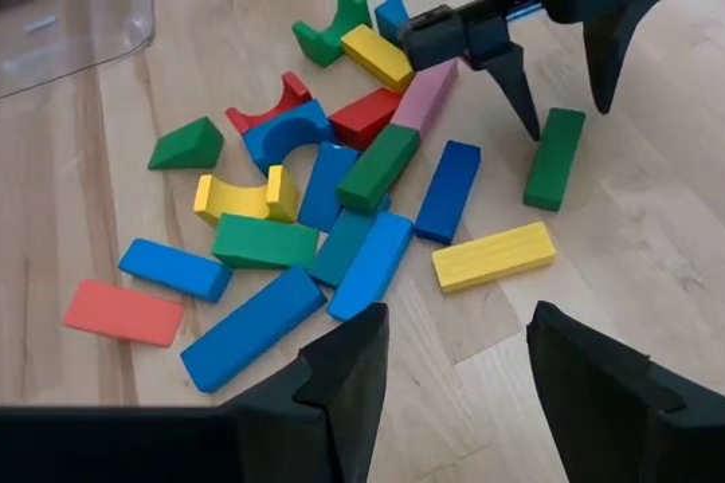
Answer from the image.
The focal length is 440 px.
With 29 cm more along my pointing direction, would I still be short of the green block @ (561, 132)?

no

With 9 cm more along my pointing direction, would I still be short of the yellow block @ (517, 250)?

yes

With 27 cm more along my pointing direction, would I still be short of the blue block @ (222, 353)?

no

What's the end-effector-frame vertical offset between the gripper's line and the green block @ (561, 132)? Tell me briefly.

Roughly 2.2 cm up.

can u tell if the yellow block @ (517, 250) is left or right of gripper
Tell me briefly.

It's right for the yellow block @ (517, 250).

